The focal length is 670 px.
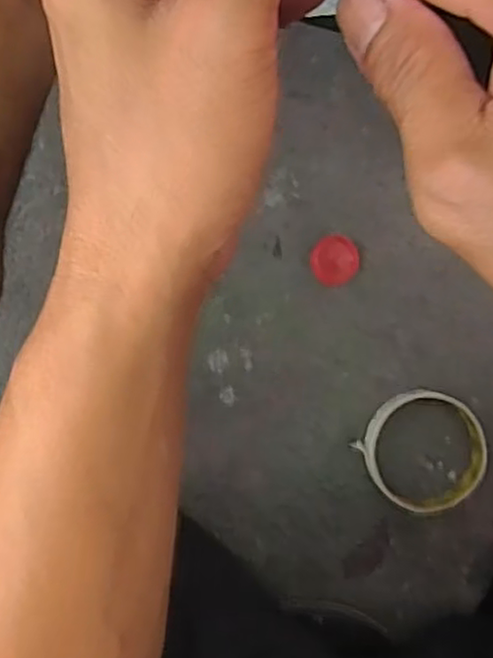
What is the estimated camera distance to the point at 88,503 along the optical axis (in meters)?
0.194

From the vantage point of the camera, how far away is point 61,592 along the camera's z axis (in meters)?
0.195

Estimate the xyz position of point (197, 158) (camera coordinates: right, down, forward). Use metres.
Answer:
(-0.012, -0.042, 0.164)

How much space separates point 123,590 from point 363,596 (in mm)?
337

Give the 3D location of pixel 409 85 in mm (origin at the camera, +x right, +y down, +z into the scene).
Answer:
(41, -61, 168)

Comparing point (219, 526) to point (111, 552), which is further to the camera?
point (219, 526)

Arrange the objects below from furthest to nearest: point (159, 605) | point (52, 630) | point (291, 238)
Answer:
point (291, 238) > point (159, 605) > point (52, 630)

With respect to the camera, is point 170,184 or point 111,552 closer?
point 170,184

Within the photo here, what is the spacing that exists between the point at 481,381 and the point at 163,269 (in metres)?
0.371

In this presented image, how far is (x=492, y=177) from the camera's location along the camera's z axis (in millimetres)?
152

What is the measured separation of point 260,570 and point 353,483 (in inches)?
3.62

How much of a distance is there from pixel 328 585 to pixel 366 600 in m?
0.030

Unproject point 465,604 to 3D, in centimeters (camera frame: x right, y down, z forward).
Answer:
(15.6, 19.7, 50.0)

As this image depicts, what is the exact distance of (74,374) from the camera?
0.180 m

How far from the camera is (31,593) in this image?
0.192 metres

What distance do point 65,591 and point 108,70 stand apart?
145 mm

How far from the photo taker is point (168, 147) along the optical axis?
0.163m

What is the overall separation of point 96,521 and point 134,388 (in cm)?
4.1

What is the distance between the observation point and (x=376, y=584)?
502 millimetres

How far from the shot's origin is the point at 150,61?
0.162 metres

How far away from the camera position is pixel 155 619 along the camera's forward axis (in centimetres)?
22.9

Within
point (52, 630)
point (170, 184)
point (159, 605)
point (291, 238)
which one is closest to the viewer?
point (170, 184)

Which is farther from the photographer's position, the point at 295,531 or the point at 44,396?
the point at 295,531
